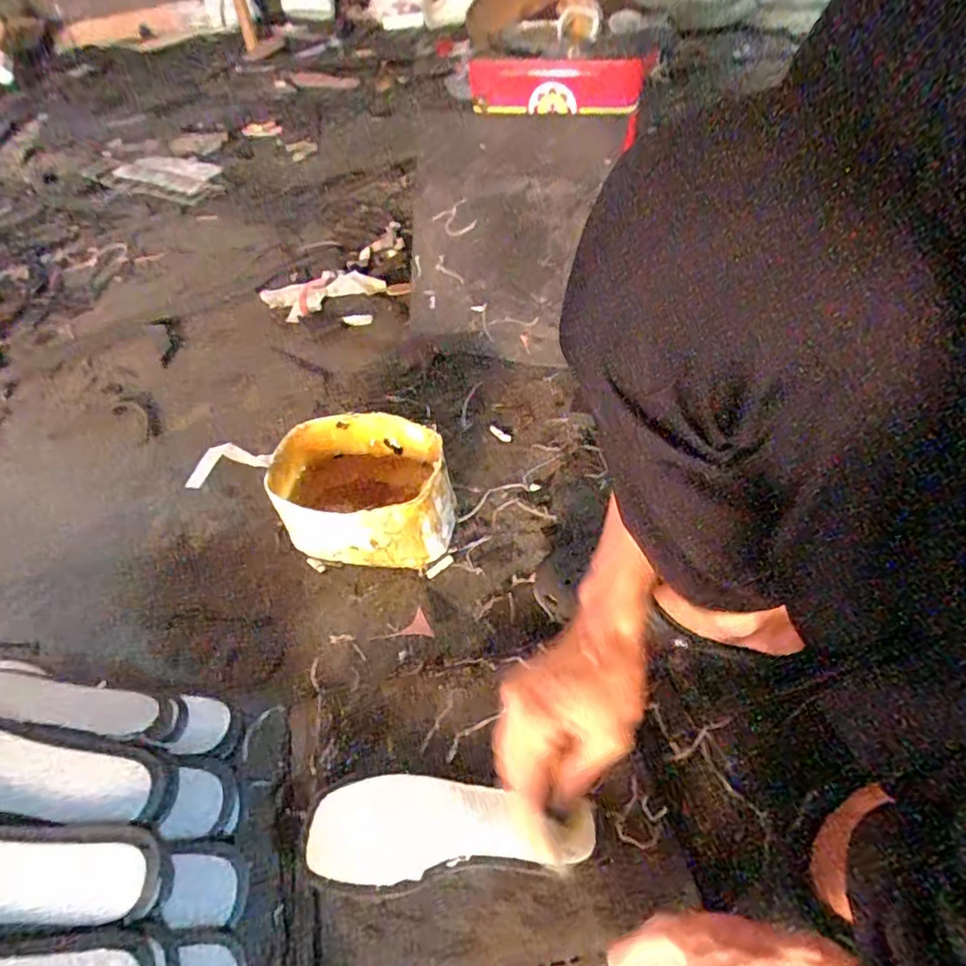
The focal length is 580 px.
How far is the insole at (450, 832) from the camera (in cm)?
47.1
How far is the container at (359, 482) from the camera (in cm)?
68.2
